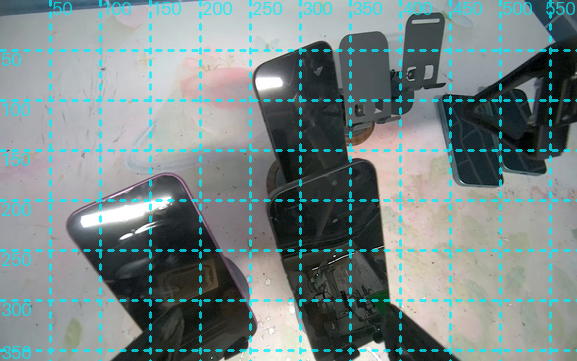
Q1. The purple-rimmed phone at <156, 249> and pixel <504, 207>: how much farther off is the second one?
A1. Roughly 15.8 cm

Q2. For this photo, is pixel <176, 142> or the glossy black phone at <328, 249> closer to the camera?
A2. The glossy black phone at <328, 249>

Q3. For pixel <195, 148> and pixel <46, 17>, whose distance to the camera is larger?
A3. Pixel <46, 17>

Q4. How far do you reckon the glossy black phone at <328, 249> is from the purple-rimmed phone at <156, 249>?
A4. Roughly 11.5 cm

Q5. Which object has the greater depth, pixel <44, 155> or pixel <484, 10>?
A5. Pixel <484, 10>

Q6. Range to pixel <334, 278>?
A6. Roughly 13.9 cm

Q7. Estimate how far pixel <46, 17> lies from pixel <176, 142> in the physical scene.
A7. Roughly 31.0 cm

